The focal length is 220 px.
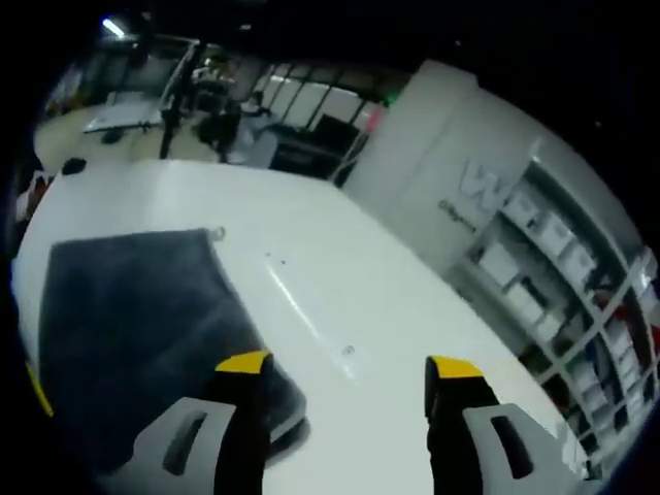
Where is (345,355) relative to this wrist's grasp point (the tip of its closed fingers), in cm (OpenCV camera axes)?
(-0.8, 9.2, 17.7)

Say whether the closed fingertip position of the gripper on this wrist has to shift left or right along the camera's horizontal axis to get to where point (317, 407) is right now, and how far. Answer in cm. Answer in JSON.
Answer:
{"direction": "left", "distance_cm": 4.3}

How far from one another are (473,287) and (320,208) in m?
1.992

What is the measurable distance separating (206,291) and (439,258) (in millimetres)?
2413

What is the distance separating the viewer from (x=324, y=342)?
1.000ft

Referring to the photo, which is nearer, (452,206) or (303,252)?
(303,252)

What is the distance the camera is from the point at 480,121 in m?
1.801

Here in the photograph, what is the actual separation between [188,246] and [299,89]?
5.241 m

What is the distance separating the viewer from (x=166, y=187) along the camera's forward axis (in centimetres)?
37.5

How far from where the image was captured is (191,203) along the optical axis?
38.5cm

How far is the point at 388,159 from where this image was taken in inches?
94.87

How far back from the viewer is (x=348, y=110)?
10.966 ft

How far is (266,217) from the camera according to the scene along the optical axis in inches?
19.79

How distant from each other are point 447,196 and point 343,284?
222.8 cm

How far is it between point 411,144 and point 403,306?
2.353 m

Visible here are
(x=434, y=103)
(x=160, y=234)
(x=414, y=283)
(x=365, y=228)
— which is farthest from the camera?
(x=434, y=103)

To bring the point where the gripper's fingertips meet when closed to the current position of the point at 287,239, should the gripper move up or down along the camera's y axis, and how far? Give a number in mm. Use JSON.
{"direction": "up", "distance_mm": 93}

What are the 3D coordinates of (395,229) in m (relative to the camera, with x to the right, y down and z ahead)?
(0.617, -0.325, 2.550)

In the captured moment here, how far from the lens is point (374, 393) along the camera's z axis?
0.883 ft

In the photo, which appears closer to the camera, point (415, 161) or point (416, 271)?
point (416, 271)

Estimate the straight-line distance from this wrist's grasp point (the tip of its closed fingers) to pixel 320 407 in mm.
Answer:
161

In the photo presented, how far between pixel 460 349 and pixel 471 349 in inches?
2.52

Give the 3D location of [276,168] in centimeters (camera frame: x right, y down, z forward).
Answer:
(-70.6, -93.1, 210.2)

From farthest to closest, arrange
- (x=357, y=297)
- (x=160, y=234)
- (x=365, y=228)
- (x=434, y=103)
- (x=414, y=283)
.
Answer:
(x=434, y=103) → (x=365, y=228) → (x=414, y=283) → (x=357, y=297) → (x=160, y=234)

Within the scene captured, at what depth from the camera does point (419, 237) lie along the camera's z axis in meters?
2.422

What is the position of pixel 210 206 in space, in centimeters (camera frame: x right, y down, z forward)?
(-29.7, -11.2, 41.5)

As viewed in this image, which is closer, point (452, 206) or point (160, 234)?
point (160, 234)
